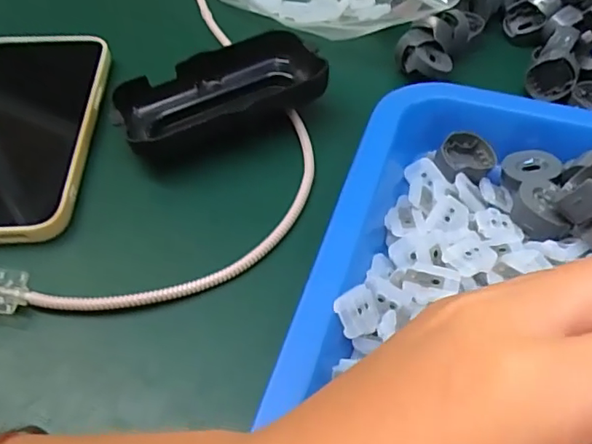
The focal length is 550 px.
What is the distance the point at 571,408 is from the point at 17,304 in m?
0.205

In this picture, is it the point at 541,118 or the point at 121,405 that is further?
the point at 541,118

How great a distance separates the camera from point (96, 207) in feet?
0.886

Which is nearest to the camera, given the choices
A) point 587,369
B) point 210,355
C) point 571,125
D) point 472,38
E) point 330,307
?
point 587,369

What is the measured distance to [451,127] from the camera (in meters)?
0.284

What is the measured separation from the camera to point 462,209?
0.822ft

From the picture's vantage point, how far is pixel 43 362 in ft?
0.717

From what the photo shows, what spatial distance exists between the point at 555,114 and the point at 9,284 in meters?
0.265

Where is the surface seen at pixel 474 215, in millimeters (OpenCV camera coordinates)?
(81, -3, 248)

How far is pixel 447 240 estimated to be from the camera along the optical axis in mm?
230

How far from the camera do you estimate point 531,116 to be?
0.911 feet

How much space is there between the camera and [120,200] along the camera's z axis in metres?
0.273

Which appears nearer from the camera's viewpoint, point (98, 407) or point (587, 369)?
point (587, 369)

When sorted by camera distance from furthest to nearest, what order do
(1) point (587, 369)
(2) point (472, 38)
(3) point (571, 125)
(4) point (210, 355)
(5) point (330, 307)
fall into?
(2) point (472, 38)
(3) point (571, 125)
(4) point (210, 355)
(5) point (330, 307)
(1) point (587, 369)

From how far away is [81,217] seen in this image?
0.872ft

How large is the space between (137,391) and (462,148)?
19.0 centimetres

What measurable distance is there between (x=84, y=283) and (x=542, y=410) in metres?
0.199

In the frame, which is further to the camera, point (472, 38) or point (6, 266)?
point (472, 38)

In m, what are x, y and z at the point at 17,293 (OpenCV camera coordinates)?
(-0.111, 0.029, 0.228)

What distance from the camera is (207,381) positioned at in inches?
8.53

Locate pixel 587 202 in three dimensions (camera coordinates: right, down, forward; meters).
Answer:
(0.119, -0.008, 0.219)

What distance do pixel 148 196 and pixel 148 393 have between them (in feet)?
0.337
